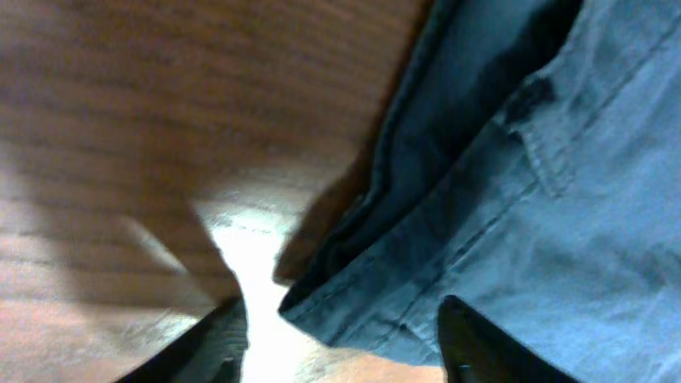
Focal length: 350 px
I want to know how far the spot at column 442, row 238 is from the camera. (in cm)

11.0 cm or so.

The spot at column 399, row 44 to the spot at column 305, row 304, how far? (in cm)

roughly 7.4 cm

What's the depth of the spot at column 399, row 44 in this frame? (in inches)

3.2 in.

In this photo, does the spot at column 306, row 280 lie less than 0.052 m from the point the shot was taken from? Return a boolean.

False

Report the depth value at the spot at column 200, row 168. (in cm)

That's 7.6 cm.

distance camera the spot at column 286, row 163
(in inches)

3.3 in, roughly.

